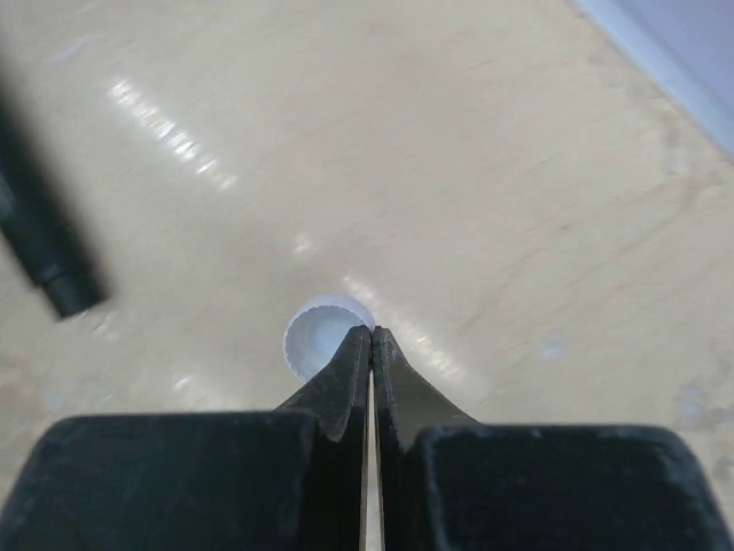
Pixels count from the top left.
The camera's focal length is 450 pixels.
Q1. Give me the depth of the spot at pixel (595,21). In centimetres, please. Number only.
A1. 28.7

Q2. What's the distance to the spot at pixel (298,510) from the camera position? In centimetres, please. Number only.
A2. 3.5

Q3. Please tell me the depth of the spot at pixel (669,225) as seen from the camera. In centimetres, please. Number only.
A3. 29.7

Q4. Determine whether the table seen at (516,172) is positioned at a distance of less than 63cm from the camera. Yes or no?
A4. Yes.

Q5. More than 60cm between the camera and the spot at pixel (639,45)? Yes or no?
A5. No.

